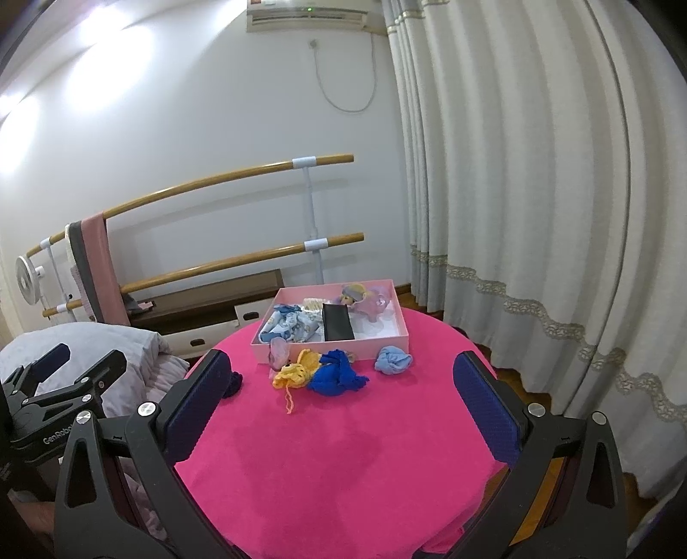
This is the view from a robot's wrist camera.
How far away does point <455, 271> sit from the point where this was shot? I'd say 4.8 ft.
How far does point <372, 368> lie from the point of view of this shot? The depth is 1.5 ft.
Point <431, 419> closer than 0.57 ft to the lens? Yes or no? No.
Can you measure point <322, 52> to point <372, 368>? Looks like 6.0 ft.
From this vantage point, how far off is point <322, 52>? Roughly 4.1 ft from the viewpoint.
